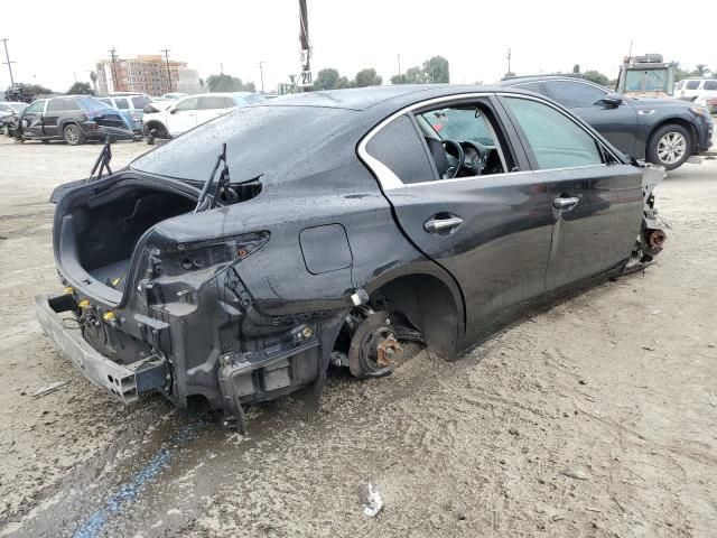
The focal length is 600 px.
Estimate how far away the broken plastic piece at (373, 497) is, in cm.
245.1
